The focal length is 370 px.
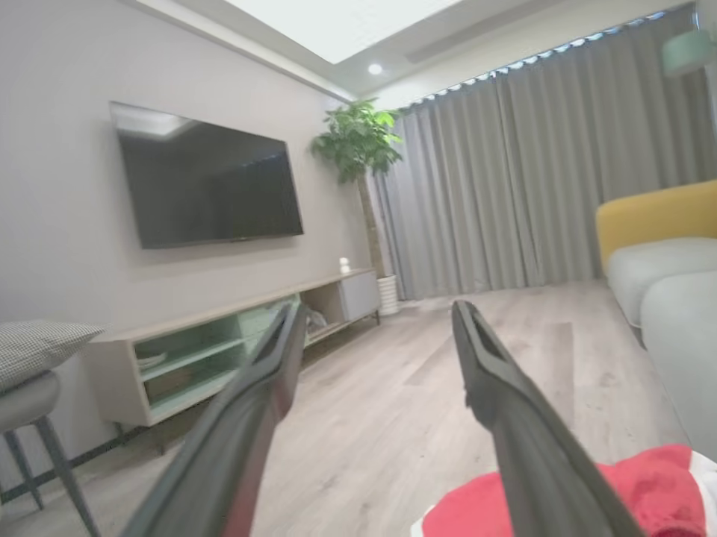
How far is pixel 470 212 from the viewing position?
11.859 ft

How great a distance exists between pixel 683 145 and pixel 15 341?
403.1 cm

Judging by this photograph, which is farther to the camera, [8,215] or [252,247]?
[252,247]

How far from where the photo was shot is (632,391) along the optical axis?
1187mm

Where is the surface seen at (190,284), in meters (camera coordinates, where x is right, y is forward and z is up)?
(-0.929, 2.066, -0.091)

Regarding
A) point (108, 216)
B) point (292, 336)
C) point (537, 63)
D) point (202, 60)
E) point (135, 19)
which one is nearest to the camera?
point (292, 336)

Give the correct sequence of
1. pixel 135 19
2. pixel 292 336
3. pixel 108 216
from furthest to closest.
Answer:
1. pixel 135 19
2. pixel 108 216
3. pixel 292 336

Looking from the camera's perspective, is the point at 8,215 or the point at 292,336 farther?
the point at 8,215

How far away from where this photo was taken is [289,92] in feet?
9.970

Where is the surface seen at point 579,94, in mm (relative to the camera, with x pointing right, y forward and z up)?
(1886, 3035, 1491)

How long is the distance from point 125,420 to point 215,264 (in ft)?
3.172

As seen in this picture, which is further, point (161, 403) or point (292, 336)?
point (161, 403)

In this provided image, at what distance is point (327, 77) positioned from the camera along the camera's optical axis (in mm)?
3567

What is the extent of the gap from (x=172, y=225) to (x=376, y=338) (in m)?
1.508

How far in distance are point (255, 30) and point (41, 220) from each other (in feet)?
6.362

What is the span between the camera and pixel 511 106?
3.323 metres

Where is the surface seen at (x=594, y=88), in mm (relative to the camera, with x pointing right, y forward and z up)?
(1976, 2977, 1519)

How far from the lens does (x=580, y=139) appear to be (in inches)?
120.72

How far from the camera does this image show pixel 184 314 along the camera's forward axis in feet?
6.588

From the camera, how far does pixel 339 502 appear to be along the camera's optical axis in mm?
988

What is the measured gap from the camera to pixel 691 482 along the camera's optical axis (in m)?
0.250

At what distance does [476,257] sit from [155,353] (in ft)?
9.561

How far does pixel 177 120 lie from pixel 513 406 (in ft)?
7.872
